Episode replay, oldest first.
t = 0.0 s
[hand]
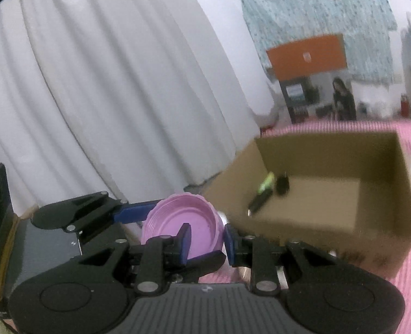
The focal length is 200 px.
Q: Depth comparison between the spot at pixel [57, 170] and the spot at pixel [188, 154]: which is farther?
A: The spot at pixel [188, 154]
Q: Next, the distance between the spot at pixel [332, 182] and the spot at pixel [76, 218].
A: 422 millimeters
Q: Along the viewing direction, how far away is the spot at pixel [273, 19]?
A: 1289 millimeters
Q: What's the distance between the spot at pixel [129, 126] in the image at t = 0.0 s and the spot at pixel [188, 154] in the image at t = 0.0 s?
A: 449 millimeters
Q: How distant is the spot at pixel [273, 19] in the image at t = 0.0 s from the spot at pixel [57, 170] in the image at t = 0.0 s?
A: 1850 millimeters
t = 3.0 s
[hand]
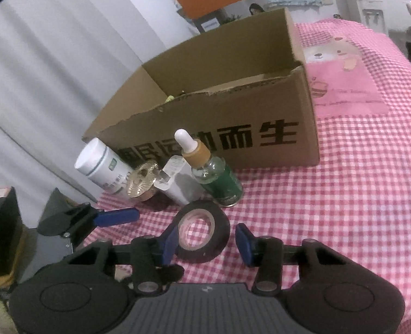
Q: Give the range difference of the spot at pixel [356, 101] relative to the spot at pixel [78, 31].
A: -694 millimeters
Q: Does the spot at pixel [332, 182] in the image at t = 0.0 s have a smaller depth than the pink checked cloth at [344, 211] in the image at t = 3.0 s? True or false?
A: False
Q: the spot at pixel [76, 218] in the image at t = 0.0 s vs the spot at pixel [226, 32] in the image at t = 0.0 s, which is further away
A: The spot at pixel [226, 32] in the image at t = 0.0 s
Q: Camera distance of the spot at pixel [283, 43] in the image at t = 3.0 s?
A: 256 millimeters
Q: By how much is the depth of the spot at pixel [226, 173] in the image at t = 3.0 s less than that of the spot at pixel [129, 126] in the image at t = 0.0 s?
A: 912 millimeters
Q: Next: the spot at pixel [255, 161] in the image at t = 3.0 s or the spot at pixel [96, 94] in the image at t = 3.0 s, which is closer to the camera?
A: The spot at pixel [255, 161] in the image at t = 3.0 s
